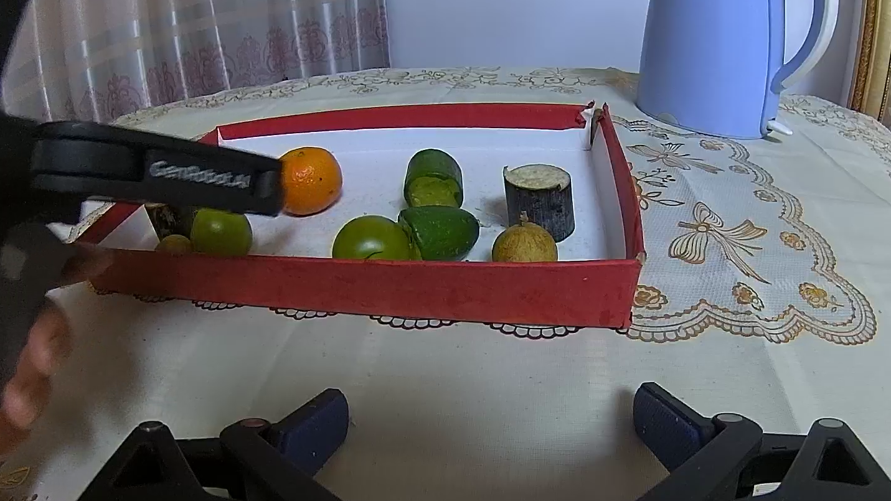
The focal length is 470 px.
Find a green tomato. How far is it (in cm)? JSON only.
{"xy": [365, 237], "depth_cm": 19.2}
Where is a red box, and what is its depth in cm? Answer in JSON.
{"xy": [563, 293], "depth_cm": 17.5}
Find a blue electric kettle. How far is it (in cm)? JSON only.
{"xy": [715, 74], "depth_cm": 36.2}
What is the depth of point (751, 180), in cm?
30.5
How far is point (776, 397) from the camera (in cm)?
15.1
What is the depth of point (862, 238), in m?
0.24
